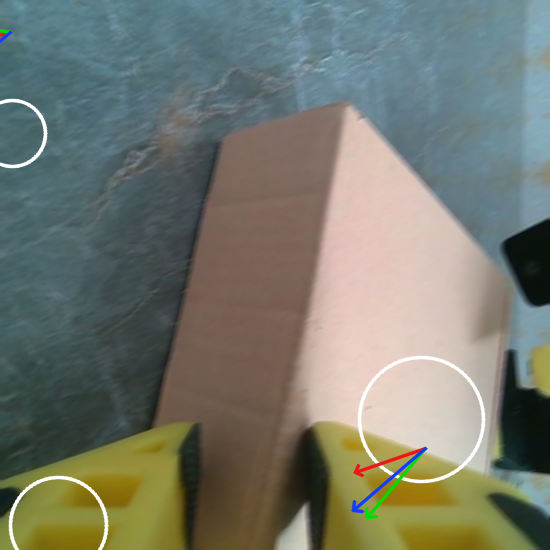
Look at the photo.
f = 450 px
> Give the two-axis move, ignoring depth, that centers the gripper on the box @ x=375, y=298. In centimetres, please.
3.1 cm to the right and 1.9 cm up.
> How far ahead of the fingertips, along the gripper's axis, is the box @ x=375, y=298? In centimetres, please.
2.9 cm.
